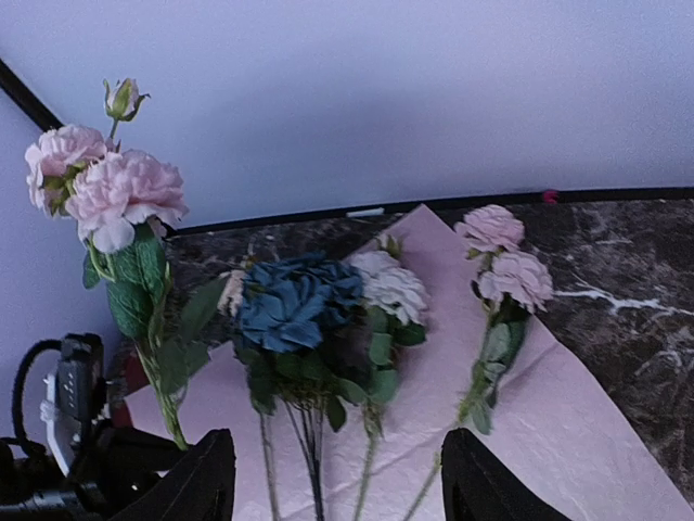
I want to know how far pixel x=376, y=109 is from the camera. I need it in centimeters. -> 41.9 centimetres from the camera.
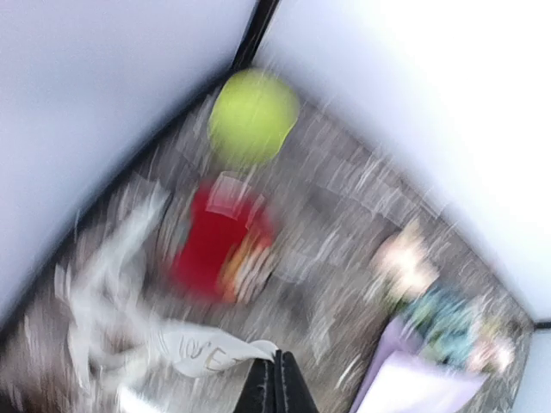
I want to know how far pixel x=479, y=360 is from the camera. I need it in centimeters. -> 40.2 centimetres from the camera.
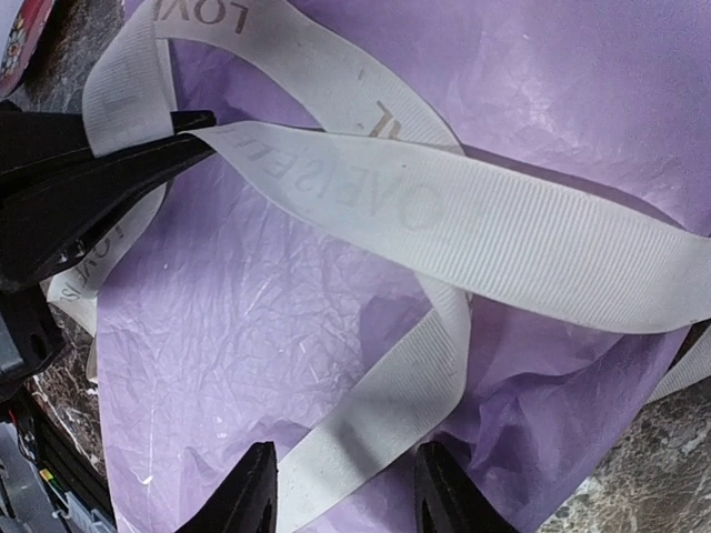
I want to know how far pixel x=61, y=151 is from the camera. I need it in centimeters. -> 7.6 centimetres from the camera.
